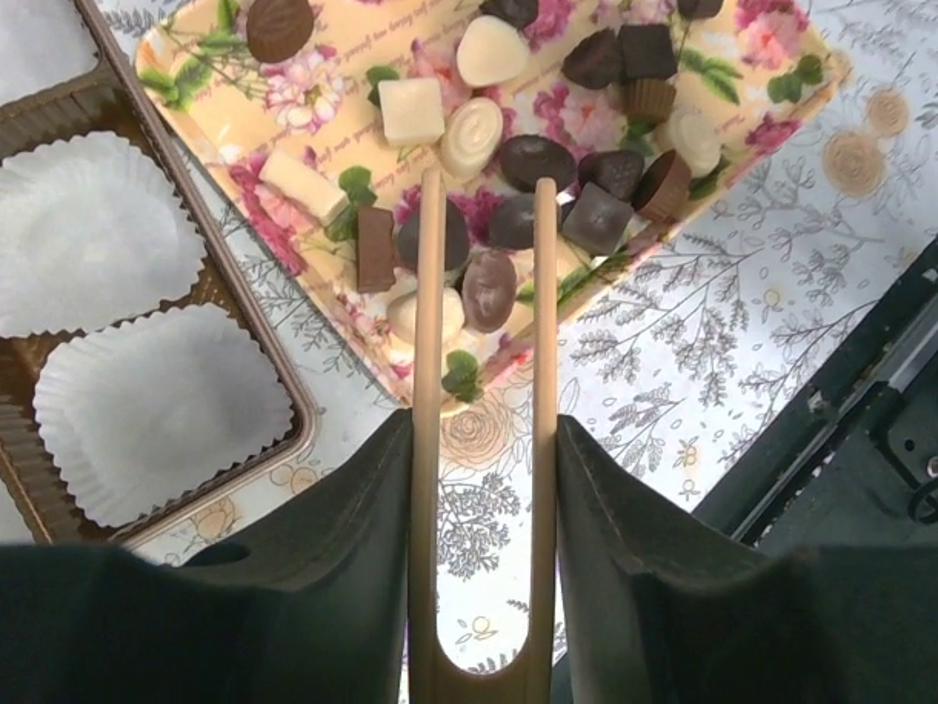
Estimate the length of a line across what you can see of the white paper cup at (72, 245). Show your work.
Physical size ≈ 7.4 cm
Opposite edges: (38, 147), (100, 326)
Apparent size = √((100 - 38)² + (326 - 147)²) = 189 px
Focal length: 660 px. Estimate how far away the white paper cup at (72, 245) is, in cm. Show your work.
Distance = focal length × physical size / apparent size = 660 × 7.4 / 189 = 25.8 cm
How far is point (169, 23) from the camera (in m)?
0.282
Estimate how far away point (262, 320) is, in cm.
24.1
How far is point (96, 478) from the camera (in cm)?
26.1
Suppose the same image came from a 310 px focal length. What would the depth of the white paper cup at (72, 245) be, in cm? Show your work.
Distance = focal length × physical size / apparent size = 310 × 7.4 / 189 = 12.1 cm
